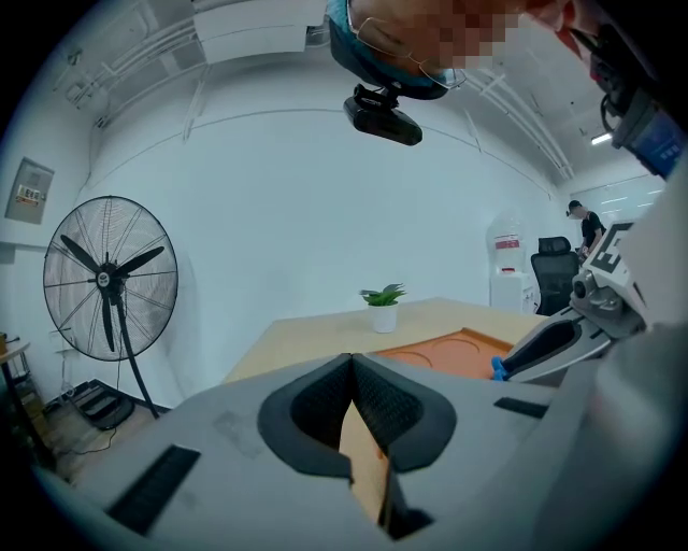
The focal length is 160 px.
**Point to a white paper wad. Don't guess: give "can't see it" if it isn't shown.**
can't see it

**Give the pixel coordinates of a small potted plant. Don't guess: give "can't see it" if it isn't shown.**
(384,307)

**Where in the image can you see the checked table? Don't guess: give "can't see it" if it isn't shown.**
can't see it

